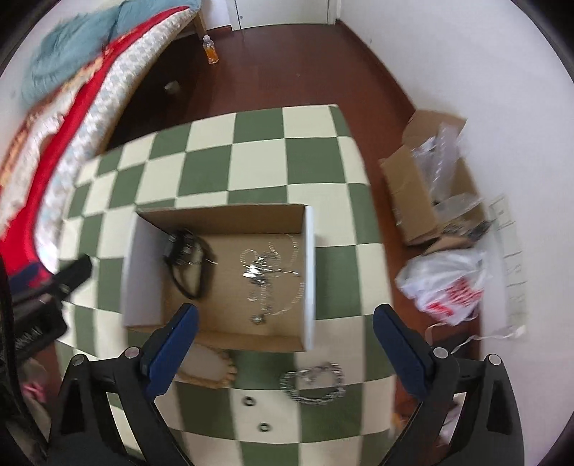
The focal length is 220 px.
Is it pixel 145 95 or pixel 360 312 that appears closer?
pixel 360 312

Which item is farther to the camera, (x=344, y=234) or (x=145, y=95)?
(x=145, y=95)

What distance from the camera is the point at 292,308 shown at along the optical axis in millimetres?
233

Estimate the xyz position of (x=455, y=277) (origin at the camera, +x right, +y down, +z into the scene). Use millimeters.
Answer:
(481, 95, 487)

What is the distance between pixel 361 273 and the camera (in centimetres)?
24.0

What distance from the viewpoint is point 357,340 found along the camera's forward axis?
220 mm

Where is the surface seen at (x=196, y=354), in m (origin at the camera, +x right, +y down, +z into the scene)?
(-0.105, 0.130, 0.222)

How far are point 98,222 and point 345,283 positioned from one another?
0.40 meters

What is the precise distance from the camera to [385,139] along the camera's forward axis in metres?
0.83

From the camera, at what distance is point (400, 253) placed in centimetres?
69.4

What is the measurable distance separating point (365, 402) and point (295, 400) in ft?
0.27

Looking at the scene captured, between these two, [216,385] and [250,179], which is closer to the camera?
[216,385]

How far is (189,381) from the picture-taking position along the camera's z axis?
21.1 centimetres

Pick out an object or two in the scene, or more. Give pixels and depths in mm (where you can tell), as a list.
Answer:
- silver chain bracelet (312,382)
- open cardboard box (143,272): 205 mm
- orange bottle (211,50)
- black band (190,265)
- wooden bead bracelet (215,369)
- white plastic bag (448,283): 496 mm

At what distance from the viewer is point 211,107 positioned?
3.030 ft

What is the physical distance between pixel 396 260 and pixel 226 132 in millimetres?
652

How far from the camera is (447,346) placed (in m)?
0.58

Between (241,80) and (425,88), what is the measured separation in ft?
3.15
